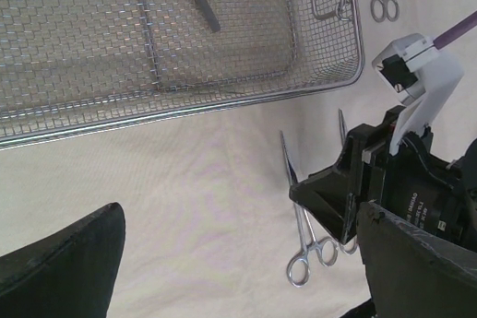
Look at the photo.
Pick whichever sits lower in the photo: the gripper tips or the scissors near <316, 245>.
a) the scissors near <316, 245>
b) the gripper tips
a
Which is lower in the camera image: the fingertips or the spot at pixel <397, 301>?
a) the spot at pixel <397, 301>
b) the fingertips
a
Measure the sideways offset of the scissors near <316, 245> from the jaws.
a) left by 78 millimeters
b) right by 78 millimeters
b
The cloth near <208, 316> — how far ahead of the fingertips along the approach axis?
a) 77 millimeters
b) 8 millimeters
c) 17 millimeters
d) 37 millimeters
d
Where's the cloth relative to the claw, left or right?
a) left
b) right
a
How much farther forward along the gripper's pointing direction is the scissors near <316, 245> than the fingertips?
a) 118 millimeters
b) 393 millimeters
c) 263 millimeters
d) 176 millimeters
a
